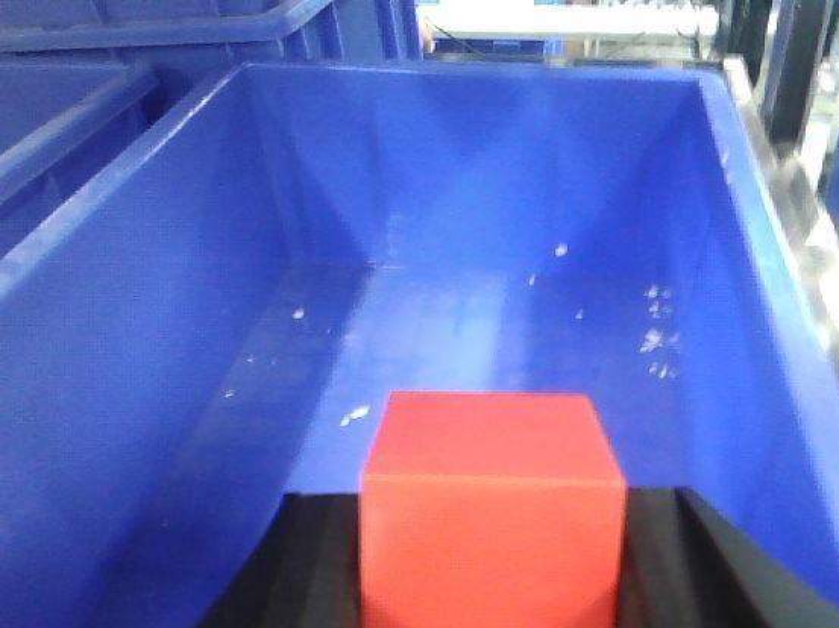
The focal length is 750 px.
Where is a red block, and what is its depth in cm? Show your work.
Location: (492, 540)
Opposite edges: (361, 545), (621, 550)
Apparent span = sqrt((621 - 361)**2 + (550 - 545)**2) = 260 px
Real span ~ 3.6 cm
Distance from the camera = focal length * real span / apparent span = 750 * 3.6 / 260 = 10.4 cm
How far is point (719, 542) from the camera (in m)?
0.094
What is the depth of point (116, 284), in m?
0.398
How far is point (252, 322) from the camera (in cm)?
55.8
